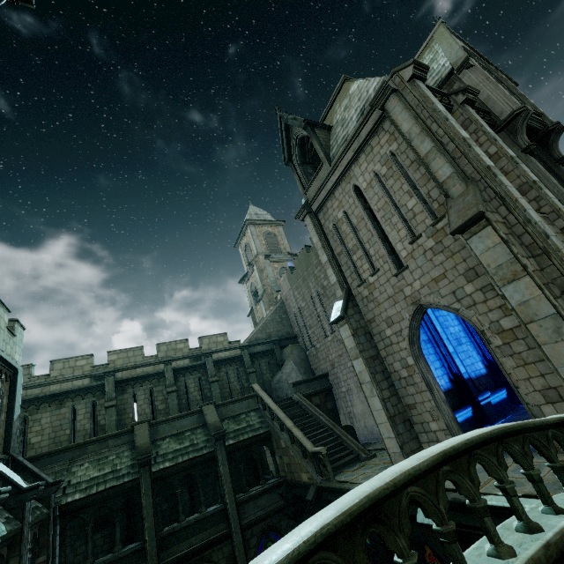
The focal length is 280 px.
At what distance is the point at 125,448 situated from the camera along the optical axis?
14016mm

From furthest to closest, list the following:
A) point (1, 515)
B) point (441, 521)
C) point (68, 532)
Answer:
point (68, 532), point (1, 515), point (441, 521)

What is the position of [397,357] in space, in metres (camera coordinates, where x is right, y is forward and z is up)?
(4.72, 11.58, -3.09)

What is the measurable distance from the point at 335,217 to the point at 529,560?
12.9 meters

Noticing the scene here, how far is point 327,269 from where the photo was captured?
47.0 ft

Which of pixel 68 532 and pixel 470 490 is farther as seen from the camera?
pixel 68 532

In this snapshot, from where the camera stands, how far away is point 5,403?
1175cm

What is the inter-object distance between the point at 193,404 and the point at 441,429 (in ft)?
50.1

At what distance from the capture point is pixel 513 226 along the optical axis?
7609 mm

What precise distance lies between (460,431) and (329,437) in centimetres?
723

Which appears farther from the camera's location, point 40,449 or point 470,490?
point 40,449

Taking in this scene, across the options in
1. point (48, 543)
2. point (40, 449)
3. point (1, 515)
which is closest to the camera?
point (1, 515)

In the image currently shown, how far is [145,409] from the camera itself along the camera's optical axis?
1814 cm

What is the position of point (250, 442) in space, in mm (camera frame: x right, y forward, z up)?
(-1729, 15586, -8889)

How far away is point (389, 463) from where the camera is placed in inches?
456

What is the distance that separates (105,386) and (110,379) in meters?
0.48

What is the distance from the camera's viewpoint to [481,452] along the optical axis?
393cm

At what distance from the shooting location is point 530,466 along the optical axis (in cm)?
418

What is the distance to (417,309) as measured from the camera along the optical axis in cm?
1066

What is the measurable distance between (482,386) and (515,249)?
988cm

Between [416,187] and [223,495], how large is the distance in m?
16.3

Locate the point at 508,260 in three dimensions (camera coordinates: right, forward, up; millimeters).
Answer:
(5708, 7094, 543)

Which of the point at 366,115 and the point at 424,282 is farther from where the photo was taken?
the point at 366,115
